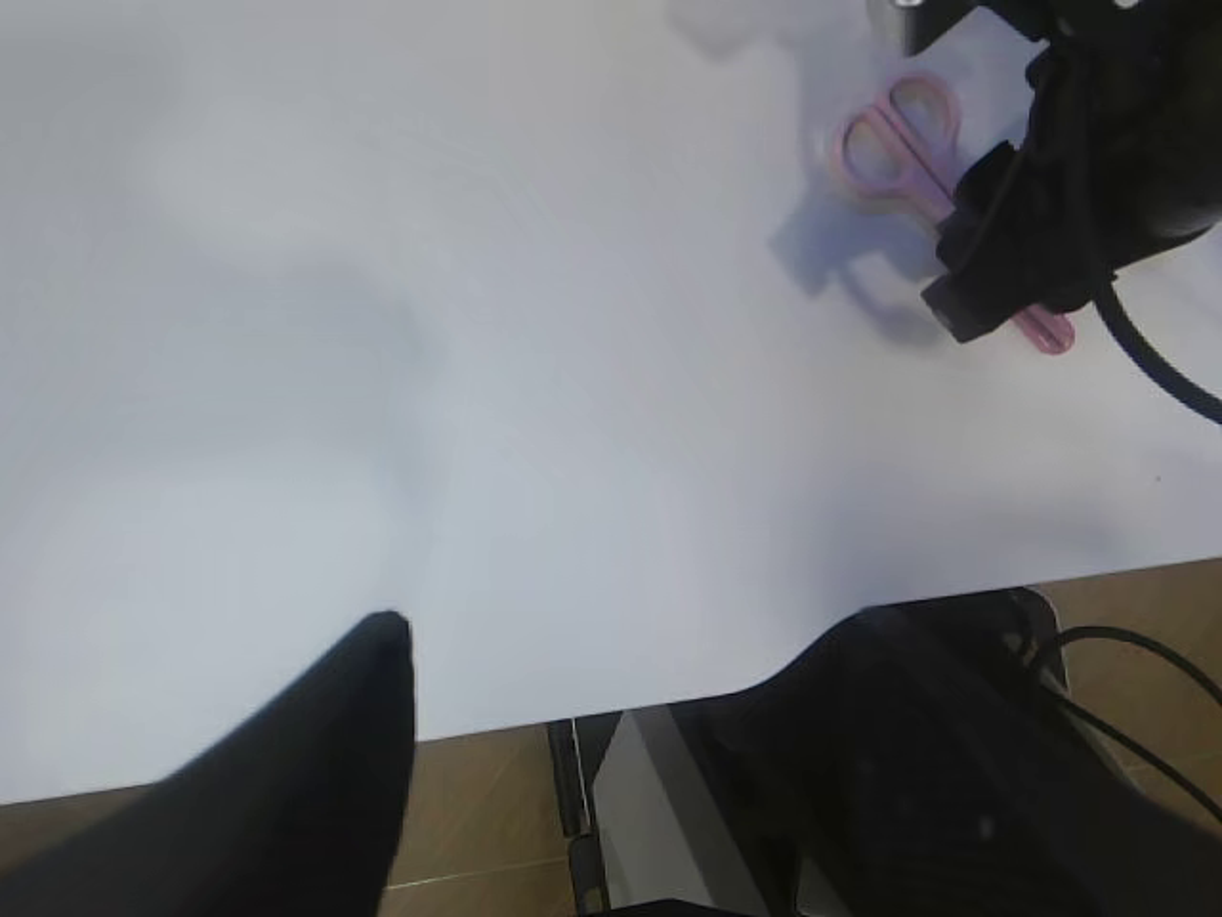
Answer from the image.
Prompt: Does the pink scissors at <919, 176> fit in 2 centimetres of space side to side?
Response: no

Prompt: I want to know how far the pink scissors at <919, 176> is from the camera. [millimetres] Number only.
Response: 360

